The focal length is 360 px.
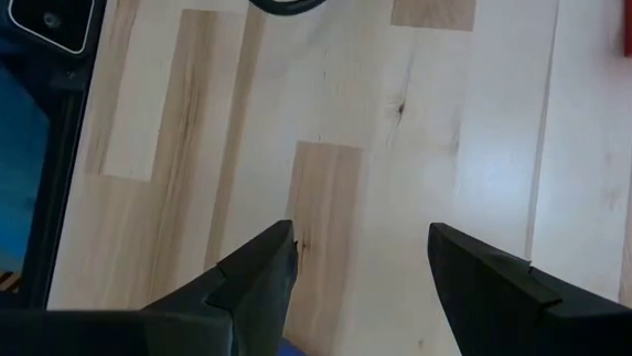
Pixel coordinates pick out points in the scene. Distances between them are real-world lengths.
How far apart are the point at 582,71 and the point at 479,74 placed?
5.3cm

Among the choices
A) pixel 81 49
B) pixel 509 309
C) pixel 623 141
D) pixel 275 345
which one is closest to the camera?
pixel 509 309

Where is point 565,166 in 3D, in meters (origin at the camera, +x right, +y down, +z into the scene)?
(0.131, -0.006, 0.181)

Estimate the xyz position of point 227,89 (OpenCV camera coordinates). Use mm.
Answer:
(-53, -53, 216)

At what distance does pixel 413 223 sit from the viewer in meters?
0.192

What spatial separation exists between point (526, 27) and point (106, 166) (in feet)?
0.852

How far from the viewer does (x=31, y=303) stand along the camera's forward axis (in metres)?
0.226

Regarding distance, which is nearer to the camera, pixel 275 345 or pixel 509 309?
pixel 509 309

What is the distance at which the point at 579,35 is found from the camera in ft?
0.606

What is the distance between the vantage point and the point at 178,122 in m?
0.220

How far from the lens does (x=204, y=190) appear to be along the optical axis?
0.214 meters

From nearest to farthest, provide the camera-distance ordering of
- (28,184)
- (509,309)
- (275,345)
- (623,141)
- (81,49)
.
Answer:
(509,309)
(275,345)
(623,141)
(81,49)
(28,184)

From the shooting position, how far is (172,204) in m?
0.217

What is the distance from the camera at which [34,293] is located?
0.227 metres

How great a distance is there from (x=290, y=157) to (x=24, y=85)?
0.658 m

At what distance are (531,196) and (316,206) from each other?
115 millimetres

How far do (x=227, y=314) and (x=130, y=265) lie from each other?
0.185 m

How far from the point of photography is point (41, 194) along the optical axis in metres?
0.231

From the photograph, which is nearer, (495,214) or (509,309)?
(509,309)

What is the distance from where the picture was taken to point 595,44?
183mm

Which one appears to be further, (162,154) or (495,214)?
(162,154)

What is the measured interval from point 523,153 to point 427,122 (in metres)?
0.053

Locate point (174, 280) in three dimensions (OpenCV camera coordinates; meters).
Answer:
(-0.083, 0.060, 0.213)
